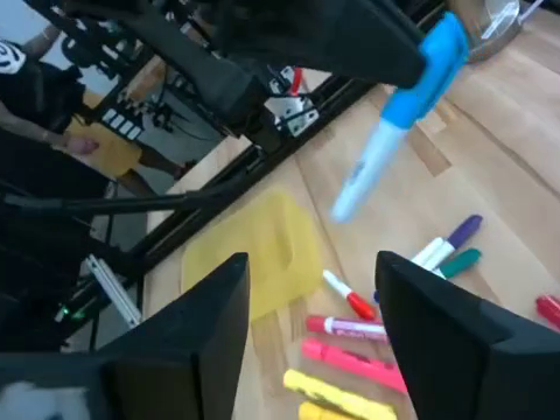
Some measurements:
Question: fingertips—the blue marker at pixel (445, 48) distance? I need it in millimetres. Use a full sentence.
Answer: From the end effector fingertips to the blue marker at pixel (445, 48) it is 82 mm.

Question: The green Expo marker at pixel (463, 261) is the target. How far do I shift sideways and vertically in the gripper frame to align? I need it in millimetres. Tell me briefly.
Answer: Go 153 mm right and 110 mm down.

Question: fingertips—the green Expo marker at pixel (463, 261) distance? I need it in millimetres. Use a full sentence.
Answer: From the end effector fingertips to the green Expo marker at pixel (463, 261) it is 280 mm.

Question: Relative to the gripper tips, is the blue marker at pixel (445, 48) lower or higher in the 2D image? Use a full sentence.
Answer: The blue marker at pixel (445, 48) is higher in the 2D image.

